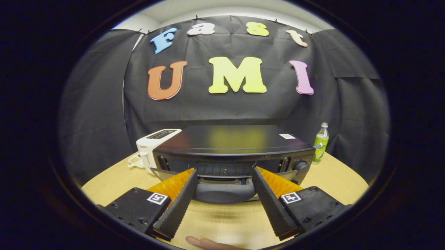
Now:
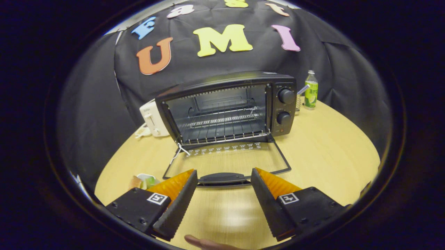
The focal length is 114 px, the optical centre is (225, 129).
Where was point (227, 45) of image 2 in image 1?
[240, 84]
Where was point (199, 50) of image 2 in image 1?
[211, 85]
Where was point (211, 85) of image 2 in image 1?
[219, 155]
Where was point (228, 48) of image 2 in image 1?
[242, 87]
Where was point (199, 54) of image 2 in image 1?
[210, 89]
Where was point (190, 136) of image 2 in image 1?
hidden
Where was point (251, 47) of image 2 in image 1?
[265, 89]
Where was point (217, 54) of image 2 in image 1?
[229, 93]
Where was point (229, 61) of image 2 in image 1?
[240, 105]
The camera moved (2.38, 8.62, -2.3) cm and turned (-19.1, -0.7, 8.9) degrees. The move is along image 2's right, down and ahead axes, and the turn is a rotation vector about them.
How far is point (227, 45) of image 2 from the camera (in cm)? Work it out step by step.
Match in image 1: (240, 84)
Lens distortion: too large to triangulate
Depth ≈ 49.9 cm
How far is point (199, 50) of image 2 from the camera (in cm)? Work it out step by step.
Match in image 1: (211, 85)
Lens distortion: too large to triangulate
Depth ≈ 51.6 cm
